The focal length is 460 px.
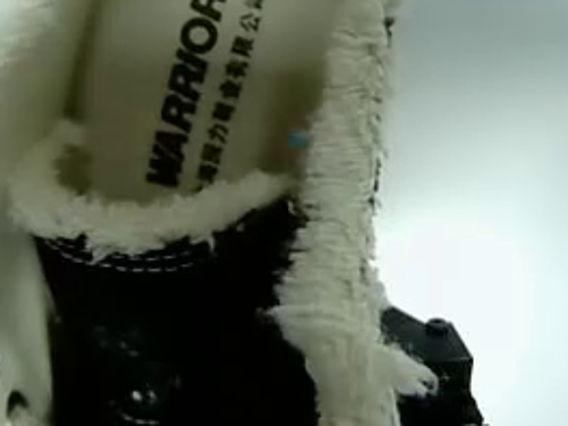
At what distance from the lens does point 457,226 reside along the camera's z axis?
0.133 metres

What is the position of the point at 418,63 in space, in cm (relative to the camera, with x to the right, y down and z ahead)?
(3.7, -4.1, 11.7)

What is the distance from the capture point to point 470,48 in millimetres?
116

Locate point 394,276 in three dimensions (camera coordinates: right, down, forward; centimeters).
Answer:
(3.4, 2.0, 13.7)

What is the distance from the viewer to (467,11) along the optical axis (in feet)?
0.368

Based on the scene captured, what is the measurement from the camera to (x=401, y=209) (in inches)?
5.14

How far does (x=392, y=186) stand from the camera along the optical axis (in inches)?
5.05

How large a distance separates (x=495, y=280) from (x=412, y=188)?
0.152 feet

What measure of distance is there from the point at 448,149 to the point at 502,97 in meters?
0.023

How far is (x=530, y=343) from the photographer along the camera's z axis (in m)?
0.149

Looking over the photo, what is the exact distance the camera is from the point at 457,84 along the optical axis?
11.9 centimetres

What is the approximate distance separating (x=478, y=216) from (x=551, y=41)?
0.059 meters

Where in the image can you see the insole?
(181, 54)

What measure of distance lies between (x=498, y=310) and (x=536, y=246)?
0.026 meters

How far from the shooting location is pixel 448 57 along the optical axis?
0.116m
